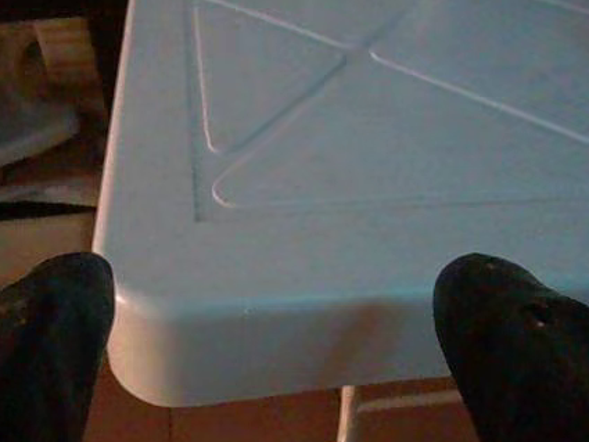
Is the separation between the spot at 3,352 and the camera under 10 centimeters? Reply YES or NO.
YES

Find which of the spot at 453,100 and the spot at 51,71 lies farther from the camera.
spot at 51,71

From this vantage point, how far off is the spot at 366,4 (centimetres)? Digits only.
26.9

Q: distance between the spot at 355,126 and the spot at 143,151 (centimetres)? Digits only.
7.0

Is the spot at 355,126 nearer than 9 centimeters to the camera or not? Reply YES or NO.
NO

